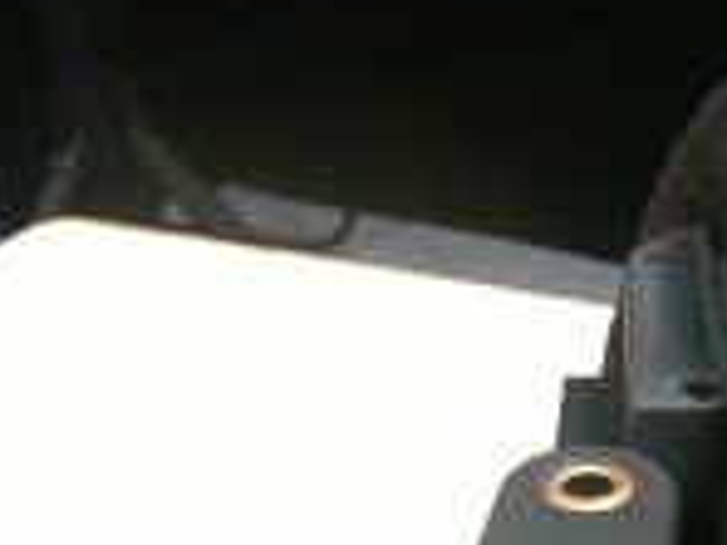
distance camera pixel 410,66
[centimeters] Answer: approximately 142.4 cm
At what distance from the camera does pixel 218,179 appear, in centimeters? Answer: approximately 167.8 cm
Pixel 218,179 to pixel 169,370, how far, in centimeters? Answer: approximately 114.6 cm
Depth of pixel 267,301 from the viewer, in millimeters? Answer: approximately 597 mm
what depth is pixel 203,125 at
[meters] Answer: approximately 1.651 m
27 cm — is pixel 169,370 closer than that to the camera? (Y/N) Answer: N
